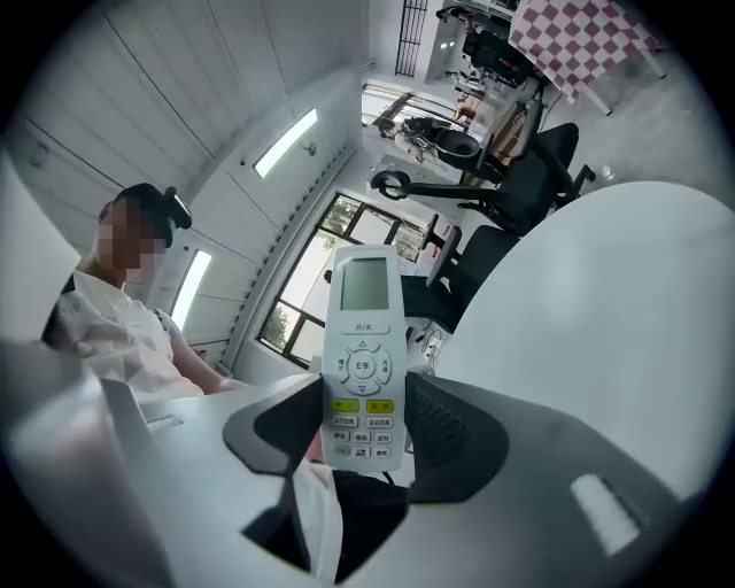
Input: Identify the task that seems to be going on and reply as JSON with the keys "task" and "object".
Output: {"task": "holding an object in a gripper", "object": "white remote control"}
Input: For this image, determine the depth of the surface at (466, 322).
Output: 350 millimeters from the camera.
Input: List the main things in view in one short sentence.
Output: In view are a remote held by gripper jaws, a person in a white top and dark cap, black office chairs, a round white surface, a checkered cloth, windows and ceiling lights.
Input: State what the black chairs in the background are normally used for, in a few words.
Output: Sitting on
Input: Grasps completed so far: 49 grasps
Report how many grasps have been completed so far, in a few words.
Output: 49 grasps
